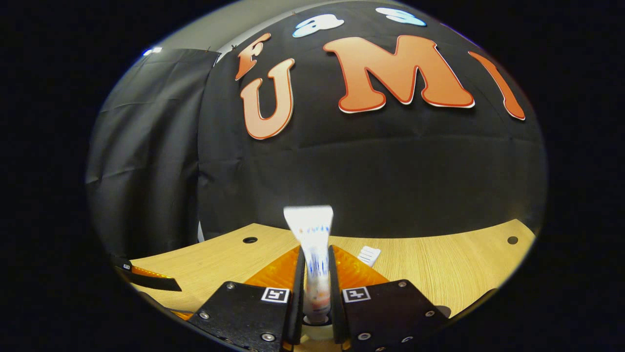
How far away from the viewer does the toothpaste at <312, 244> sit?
5.2 in.
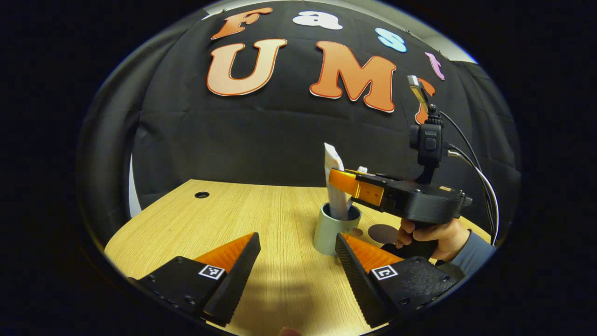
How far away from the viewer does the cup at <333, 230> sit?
9.6 in.
